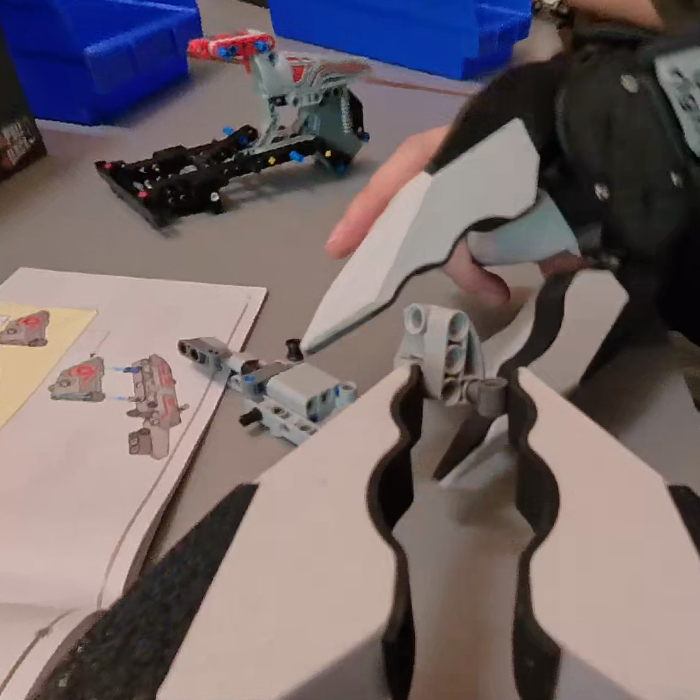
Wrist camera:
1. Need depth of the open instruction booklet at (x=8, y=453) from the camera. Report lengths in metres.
0.24
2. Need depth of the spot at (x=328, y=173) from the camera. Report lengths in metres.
0.48
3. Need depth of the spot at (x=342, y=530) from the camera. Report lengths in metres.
0.09
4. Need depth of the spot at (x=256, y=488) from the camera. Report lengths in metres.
0.10
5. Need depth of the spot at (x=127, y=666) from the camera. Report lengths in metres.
0.07
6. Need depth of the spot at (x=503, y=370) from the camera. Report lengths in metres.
0.20
